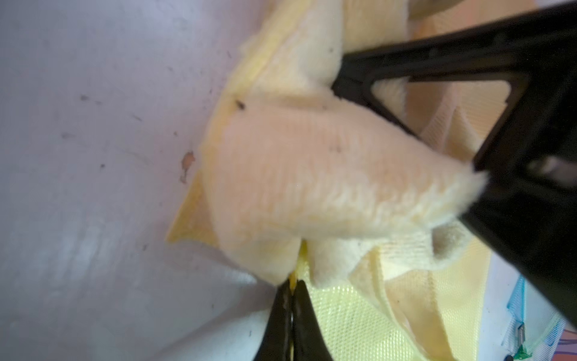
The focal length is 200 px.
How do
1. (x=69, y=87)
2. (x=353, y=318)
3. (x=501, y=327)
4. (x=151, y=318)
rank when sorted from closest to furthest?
(x=69, y=87), (x=151, y=318), (x=353, y=318), (x=501, y=327)

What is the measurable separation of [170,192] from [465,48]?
10.7 cm

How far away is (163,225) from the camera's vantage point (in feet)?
0.233

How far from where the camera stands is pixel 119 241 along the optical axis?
6.6cm

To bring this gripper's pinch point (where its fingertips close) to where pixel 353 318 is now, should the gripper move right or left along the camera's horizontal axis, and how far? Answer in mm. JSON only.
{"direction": "right", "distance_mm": 38}

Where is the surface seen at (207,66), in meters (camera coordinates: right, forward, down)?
(-0.027, 0.067, -0.035)

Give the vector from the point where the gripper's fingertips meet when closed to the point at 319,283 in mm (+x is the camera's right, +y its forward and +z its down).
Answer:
(14, -1, -4)

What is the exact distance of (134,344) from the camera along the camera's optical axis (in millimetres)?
74

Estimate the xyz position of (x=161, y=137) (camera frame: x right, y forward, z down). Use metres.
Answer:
(-0.042, 0.066, -0.012)

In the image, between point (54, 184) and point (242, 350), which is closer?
point (54, 184)

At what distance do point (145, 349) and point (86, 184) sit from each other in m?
0.061

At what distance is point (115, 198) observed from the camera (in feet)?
0.208

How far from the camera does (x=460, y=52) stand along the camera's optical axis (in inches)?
2.55

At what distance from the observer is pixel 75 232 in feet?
0.199

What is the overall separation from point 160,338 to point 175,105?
8.2cm

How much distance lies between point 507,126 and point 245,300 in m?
0.114

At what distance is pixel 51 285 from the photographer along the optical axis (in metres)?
0.061

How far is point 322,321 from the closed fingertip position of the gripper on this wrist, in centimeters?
3.1

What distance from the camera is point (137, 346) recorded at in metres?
0.074

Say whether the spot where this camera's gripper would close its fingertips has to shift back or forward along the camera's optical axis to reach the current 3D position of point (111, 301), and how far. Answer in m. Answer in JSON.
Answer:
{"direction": "back", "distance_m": 0.027}

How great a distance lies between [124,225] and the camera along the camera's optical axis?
2.60 inches

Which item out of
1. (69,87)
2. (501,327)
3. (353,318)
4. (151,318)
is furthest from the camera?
(501,327)

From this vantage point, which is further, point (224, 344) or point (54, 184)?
point (224, 344)

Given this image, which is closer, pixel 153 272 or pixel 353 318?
pixel 153 272

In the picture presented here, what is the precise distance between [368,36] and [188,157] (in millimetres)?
77

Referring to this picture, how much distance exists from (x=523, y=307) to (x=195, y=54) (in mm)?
460

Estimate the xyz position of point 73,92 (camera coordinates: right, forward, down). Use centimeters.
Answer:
(-5.9, 5.5, -2.2)
